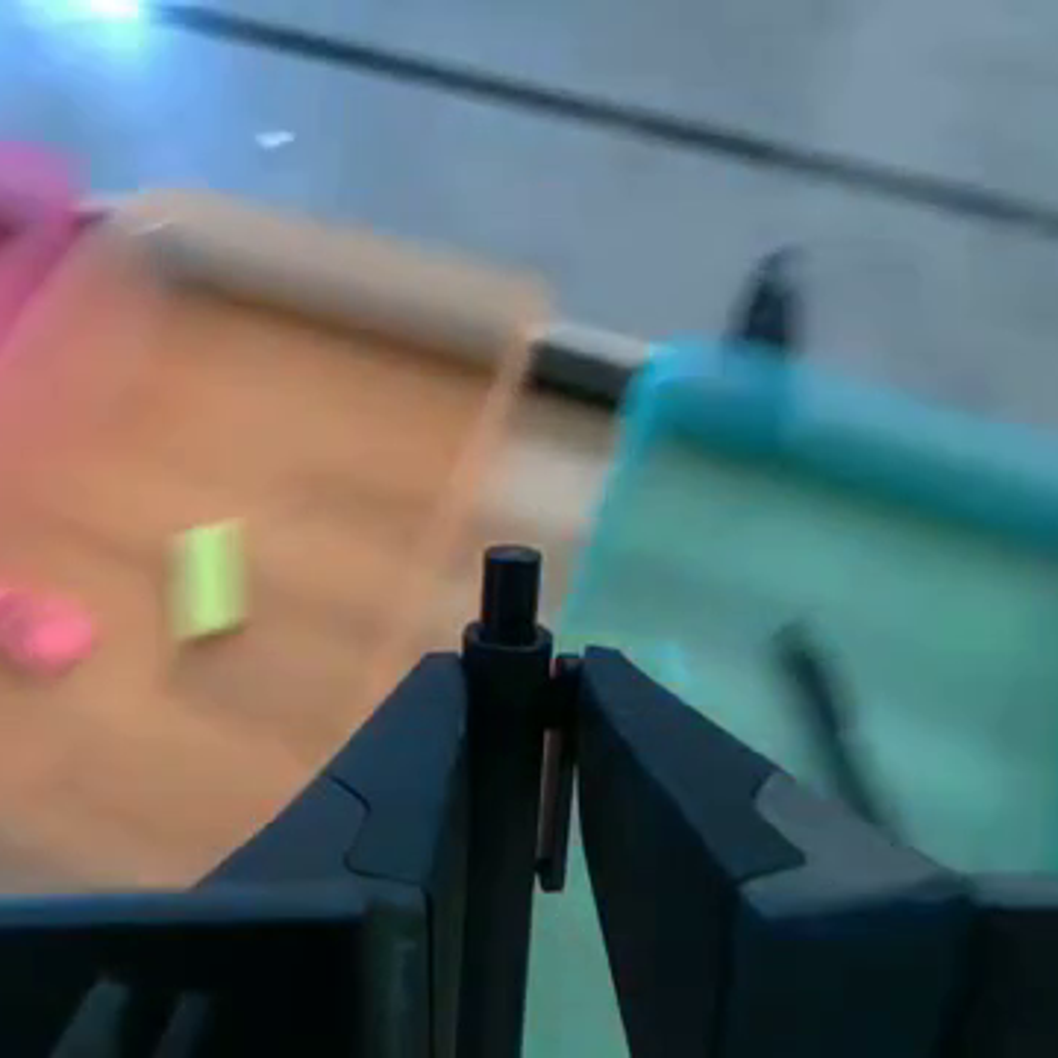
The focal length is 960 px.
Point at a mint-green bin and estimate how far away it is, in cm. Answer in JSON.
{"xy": [862, 515], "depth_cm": 39.7}
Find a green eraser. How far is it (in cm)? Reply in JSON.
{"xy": [207, 548], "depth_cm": 38.7}
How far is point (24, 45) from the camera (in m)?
1.997
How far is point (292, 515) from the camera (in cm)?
40.2
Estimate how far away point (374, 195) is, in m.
1.748
